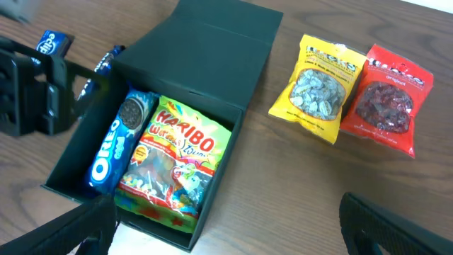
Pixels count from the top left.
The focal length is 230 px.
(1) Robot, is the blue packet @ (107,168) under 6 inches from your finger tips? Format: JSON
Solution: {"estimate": false}
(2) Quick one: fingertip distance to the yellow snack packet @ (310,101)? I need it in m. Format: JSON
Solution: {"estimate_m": 0.303}
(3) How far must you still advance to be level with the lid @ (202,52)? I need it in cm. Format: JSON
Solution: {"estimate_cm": 31.3}
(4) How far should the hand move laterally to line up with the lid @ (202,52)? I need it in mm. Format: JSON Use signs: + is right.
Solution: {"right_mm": -38}
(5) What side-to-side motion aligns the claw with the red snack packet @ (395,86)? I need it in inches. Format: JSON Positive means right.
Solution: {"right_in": 10.5}
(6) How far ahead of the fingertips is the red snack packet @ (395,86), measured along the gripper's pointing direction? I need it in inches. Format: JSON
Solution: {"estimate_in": 11.1}
